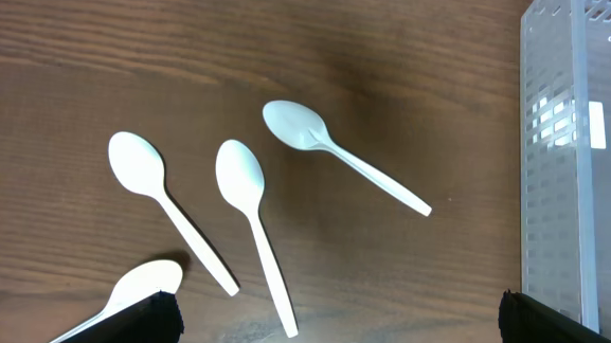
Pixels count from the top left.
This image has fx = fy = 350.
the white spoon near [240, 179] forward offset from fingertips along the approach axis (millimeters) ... 189
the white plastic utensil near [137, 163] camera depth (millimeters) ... 284
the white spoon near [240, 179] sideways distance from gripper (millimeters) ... 78 left
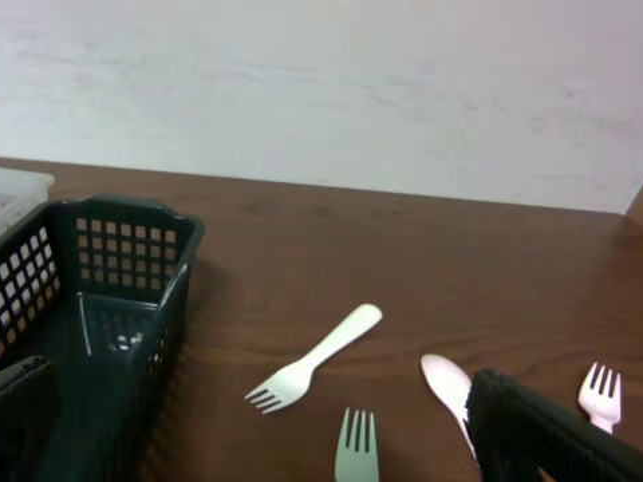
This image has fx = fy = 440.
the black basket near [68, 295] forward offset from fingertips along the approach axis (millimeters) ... 238
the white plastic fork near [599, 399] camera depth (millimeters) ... 317
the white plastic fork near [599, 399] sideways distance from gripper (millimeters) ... 249 right
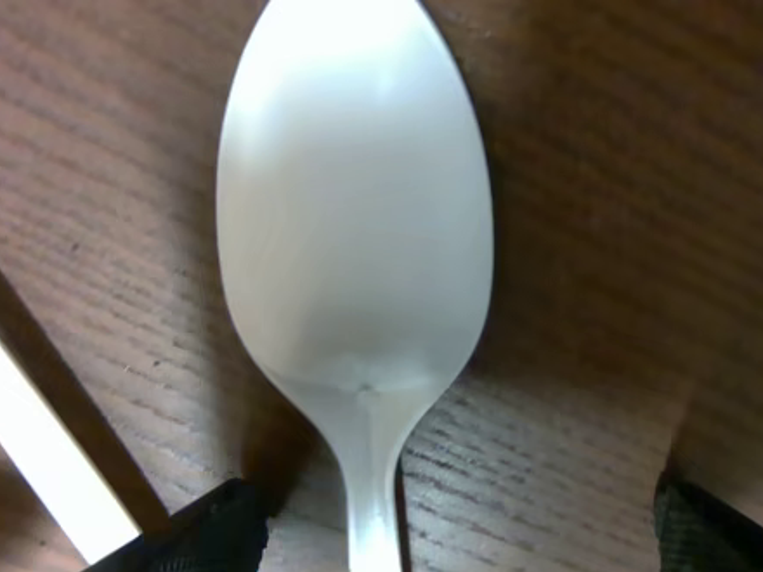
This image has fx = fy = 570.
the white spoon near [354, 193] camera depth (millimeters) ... 74
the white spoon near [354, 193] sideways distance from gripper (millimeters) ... 12 left
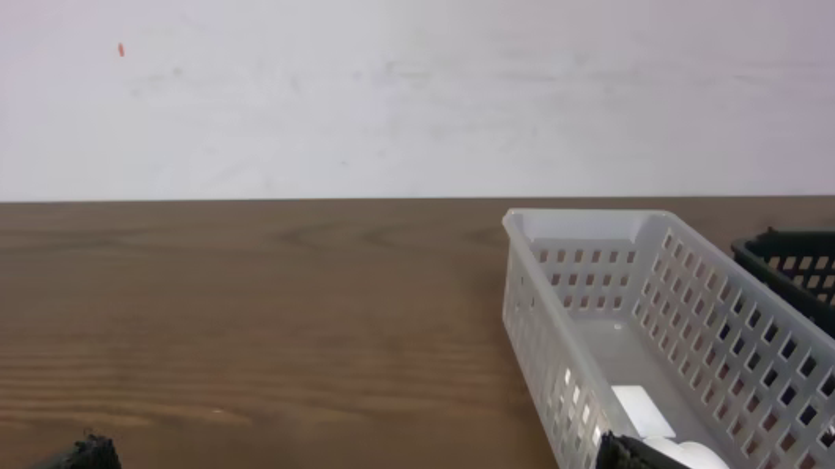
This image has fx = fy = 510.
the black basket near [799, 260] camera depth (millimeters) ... 365
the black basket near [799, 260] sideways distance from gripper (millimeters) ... 322 right
